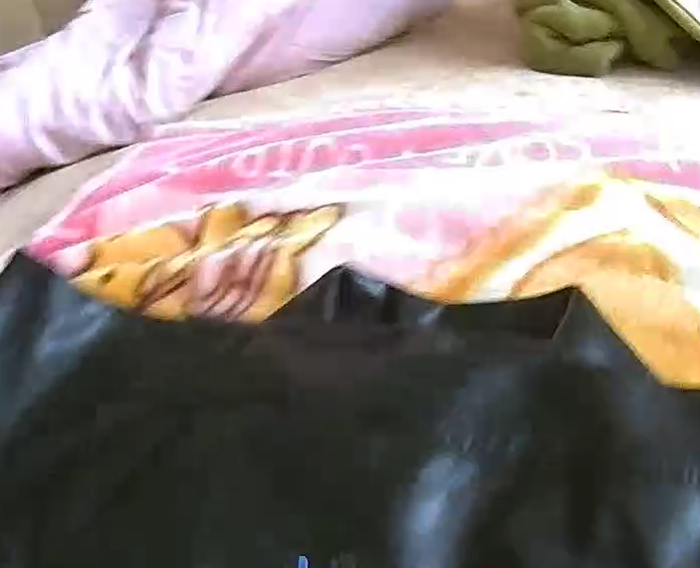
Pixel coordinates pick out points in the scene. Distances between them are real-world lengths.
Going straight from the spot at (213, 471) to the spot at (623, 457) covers 5 in.
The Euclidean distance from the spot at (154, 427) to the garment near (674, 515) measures 7 in.
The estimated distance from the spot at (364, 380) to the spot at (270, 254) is 7 in.
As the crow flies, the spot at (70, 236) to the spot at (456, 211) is 12 in.
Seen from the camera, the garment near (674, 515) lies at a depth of 6 in.
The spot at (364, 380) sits 9 in from the camera.
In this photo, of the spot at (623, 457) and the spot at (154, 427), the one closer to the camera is the spot at (623, 457).
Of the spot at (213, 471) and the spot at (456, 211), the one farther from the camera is the spot at (456, 211).
